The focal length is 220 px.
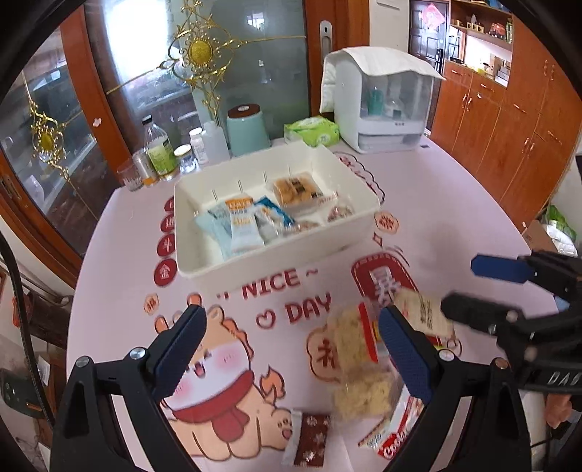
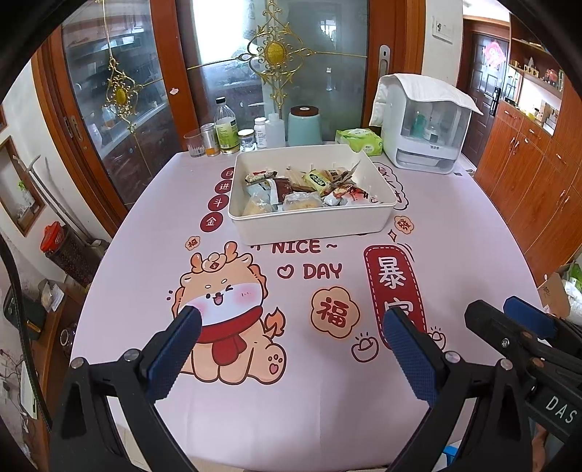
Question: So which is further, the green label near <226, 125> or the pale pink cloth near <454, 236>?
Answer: the green label

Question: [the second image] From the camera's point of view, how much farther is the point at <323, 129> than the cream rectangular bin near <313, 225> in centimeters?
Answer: roughly 32.9 cm

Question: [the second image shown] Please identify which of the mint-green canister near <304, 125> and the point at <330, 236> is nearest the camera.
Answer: the point at <330, 236>

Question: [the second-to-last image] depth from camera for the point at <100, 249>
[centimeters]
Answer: roughly 43.5 cm

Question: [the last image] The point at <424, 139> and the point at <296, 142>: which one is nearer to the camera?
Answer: the point at <424, 139>

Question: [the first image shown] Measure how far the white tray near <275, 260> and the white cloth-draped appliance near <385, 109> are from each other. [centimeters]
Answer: roughly 49.4 cm

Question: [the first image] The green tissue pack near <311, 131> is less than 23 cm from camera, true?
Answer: no

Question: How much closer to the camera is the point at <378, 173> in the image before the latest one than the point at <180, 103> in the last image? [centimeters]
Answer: 9.6 cm

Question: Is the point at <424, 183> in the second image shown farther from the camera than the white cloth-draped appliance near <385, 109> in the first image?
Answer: yes

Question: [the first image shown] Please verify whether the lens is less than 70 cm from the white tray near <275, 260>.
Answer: yes

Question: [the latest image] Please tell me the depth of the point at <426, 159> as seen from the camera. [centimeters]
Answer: roughly 56.9 cm

